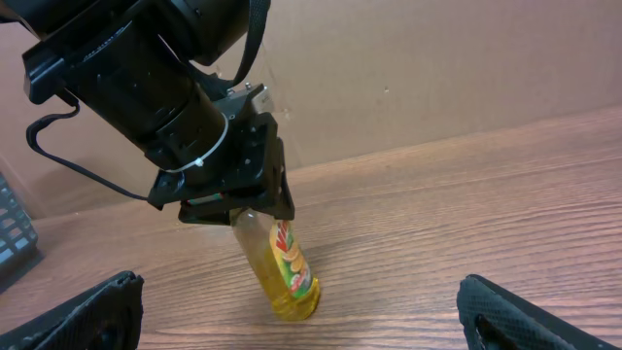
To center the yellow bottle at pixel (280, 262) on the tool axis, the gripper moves 1.0 inches left and 4.8 inches down.
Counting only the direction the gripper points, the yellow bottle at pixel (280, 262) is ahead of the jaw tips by 6.2 inches.
